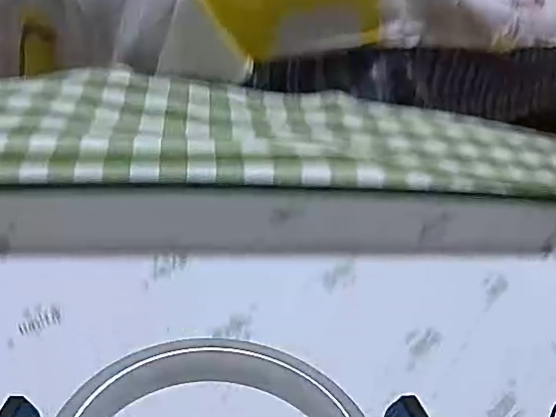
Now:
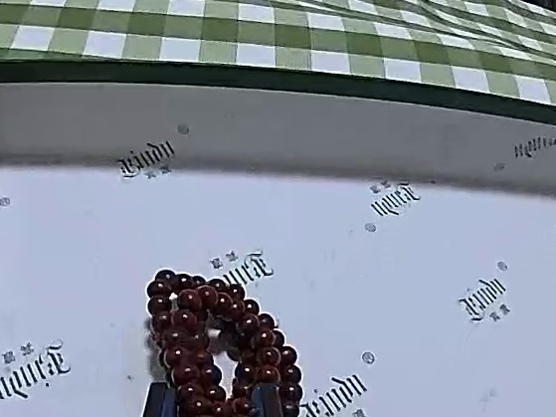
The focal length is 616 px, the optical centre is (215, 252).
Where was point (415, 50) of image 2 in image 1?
[215, 156]
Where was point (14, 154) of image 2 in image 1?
out of view
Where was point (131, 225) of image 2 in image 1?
out of view
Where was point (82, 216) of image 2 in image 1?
out of view
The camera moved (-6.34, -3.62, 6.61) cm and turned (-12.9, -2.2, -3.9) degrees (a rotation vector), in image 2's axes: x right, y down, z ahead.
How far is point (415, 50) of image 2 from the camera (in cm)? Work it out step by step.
Match in image 1: (215, 156)
Lens distortion: too large to triangulate
Depth by eye: about 23.2 cm
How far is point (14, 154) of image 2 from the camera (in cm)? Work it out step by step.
Match in image 1: out of view, so can't triangulate
Depth by eye: about 17.8 cm
